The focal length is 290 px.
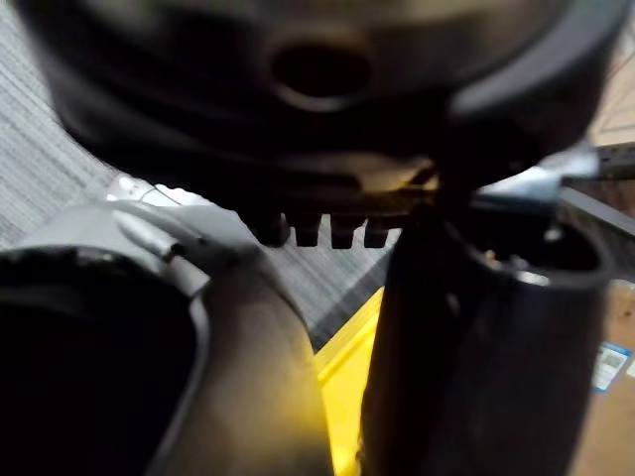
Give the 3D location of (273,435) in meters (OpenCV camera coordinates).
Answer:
(-0.015, 0.046, 0.075)

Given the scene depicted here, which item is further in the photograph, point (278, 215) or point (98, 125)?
point (278, 215)

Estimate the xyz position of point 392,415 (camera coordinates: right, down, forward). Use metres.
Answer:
(0.013, 0.034, 0.062)

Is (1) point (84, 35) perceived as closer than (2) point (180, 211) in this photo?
Yes

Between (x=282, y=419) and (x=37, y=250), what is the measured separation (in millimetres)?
76

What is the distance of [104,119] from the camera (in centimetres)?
4.9

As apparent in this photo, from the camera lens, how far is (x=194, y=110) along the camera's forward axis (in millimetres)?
48

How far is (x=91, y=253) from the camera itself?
0.253 ft

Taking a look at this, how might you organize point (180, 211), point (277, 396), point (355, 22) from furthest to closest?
point (180, 211)
point (277, 396)
point (355, 22)

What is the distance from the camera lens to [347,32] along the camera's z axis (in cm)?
3.9

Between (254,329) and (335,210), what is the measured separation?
42 mm

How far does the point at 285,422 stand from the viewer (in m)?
0.08

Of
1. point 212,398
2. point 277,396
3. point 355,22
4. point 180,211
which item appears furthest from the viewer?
point 180,211

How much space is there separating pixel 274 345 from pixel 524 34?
8.9 cm

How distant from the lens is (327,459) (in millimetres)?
104

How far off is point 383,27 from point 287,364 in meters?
0.09

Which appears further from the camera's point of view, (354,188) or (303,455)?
(303,455)

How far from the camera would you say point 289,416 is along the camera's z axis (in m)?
0.09

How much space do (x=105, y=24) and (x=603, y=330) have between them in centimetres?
8.4

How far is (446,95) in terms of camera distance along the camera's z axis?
0.04 meters

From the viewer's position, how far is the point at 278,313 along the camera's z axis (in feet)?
0.34

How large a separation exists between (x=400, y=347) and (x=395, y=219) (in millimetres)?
40

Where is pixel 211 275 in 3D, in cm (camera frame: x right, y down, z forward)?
(-3.4, 0.6, 8.3)
